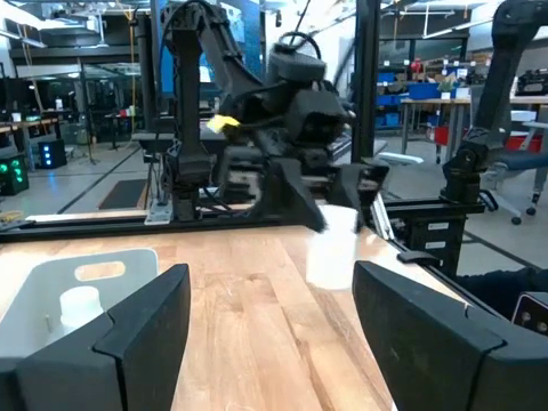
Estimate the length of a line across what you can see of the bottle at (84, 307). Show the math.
Real size: about 3.4 cm
Edges: (62, 313), (99, 304)
Apparent size = sqrt((99 - 62)^2 + (313 - 304)^2) = 38 px
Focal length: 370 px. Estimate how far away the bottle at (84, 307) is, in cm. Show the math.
Distance from the camera = focal length * real size / apparent size = 370 * 3.4 / 38 = 33.1 cm
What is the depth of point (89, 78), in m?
4.694
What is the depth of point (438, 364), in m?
0.068
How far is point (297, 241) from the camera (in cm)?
66.3
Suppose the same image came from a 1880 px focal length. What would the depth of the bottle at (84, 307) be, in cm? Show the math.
Distance from the camera = focal length * real size / apparent size = 1880 * 3.4 / 38 = 168.2 cm
